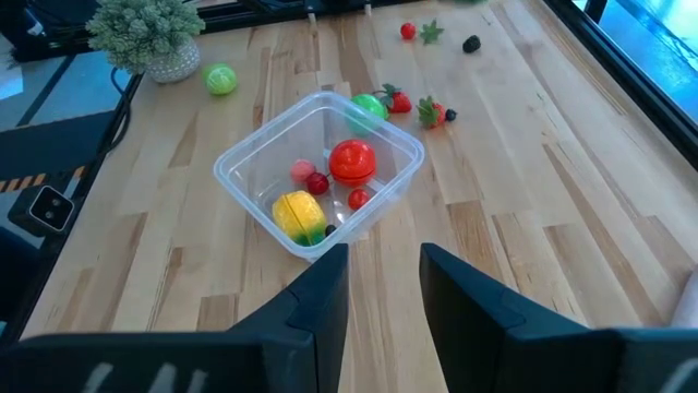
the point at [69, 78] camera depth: 0.662 metres
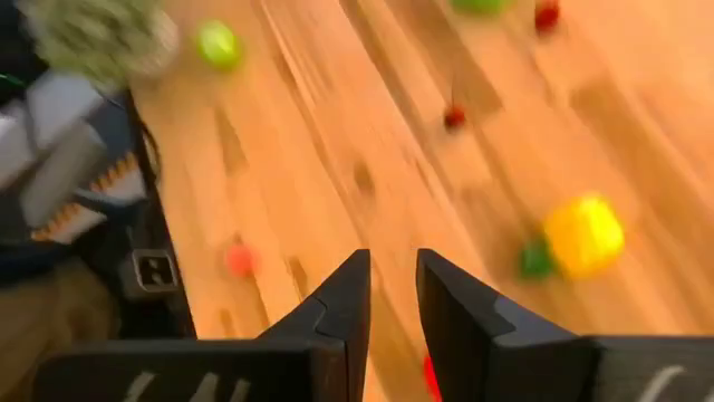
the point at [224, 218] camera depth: 0.416 metres
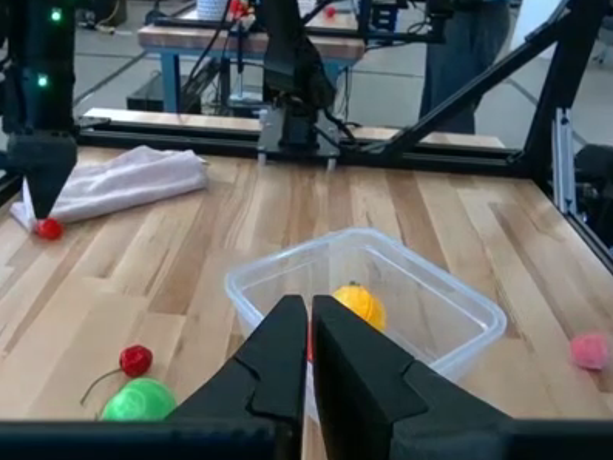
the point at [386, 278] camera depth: 0.480 metres
